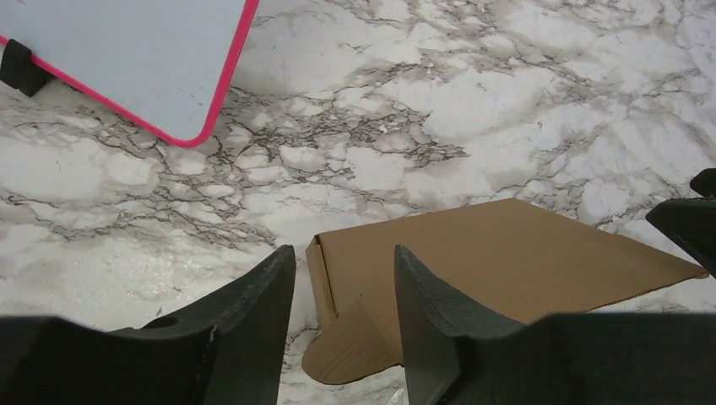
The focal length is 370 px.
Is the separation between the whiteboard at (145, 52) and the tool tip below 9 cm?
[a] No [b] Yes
[a] No
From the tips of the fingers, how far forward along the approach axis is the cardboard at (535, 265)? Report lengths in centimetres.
2.6 cm.
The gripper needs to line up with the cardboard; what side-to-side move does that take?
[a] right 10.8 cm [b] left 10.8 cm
[a] right 10.8 cm
